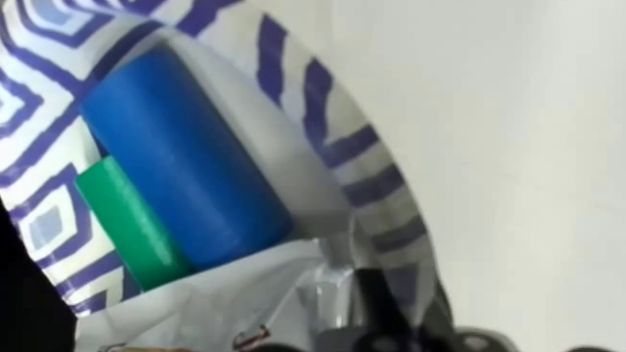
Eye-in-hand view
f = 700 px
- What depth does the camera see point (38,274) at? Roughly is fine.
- About 0.37 metres
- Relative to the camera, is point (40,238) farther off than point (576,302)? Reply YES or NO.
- NO
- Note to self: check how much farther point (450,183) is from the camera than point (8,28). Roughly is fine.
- About 0.24 metres
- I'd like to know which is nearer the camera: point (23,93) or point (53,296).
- Point (23,93)
